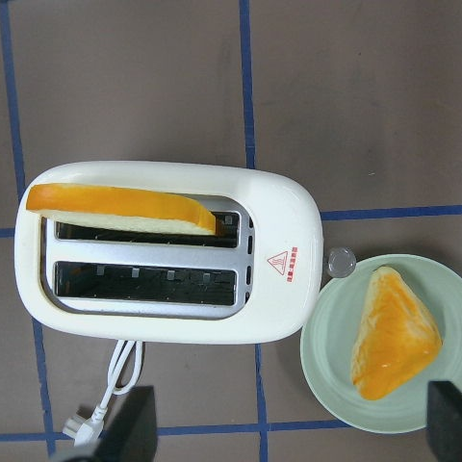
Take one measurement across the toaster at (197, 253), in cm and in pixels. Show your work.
Real size ≈ 22.0 cm
Edges: (14, 245), (322, 259)
Size in the image = √((322 - 14)² + (259 - 245)²) = 308 px
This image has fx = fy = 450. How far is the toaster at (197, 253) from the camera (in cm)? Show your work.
Distance from the camera = focal length · real size / size in the image = 450 · 22.0 / 308 = 32.1 cm
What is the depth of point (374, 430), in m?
0.488
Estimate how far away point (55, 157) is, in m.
0.472
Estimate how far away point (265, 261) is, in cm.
31.7
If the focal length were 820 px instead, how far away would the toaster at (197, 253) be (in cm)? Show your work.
Distance from the camera = focal length · real size / size in the image = 820 · 22.0 / 308 = 58.6 cm
